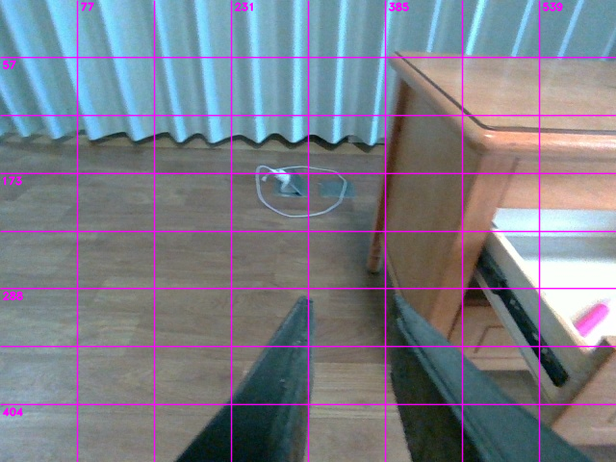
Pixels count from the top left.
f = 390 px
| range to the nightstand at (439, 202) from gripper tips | 17 inches. |
